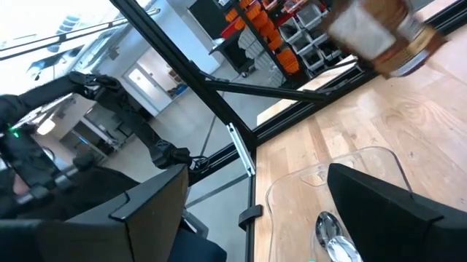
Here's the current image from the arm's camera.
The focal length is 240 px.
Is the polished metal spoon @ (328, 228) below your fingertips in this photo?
Yes.
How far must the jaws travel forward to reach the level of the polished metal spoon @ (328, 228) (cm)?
About 16.8 cm.
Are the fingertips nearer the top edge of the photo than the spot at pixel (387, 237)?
Yes.
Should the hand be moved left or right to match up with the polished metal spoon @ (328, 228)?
Going by the photo, right.
